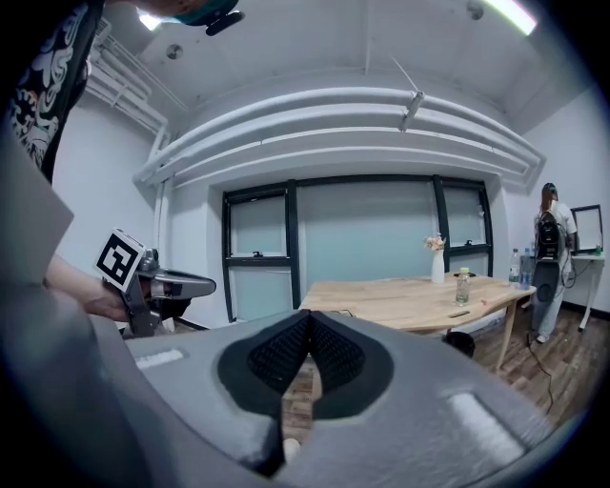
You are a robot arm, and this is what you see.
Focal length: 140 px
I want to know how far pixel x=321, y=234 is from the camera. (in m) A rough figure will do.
1.6m
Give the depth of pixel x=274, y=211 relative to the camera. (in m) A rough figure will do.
1.7m
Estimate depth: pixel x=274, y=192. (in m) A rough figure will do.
1.7m
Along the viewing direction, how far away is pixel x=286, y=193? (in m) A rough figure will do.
1.6m
